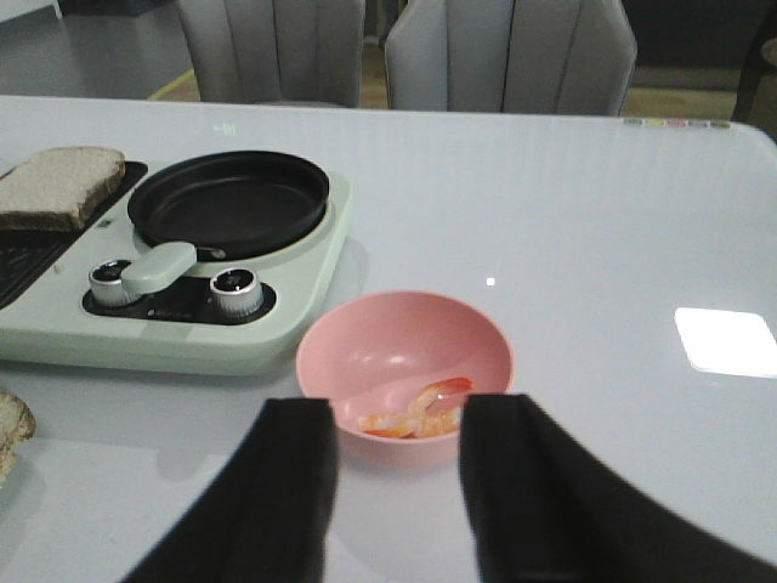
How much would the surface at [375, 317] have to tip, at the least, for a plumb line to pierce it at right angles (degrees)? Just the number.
59
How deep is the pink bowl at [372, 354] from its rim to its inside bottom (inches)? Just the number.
2
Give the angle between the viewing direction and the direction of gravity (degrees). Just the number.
53
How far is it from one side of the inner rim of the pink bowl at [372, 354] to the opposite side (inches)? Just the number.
5
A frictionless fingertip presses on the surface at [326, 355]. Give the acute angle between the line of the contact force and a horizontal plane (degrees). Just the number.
28
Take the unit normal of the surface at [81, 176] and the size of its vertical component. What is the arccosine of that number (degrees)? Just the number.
1
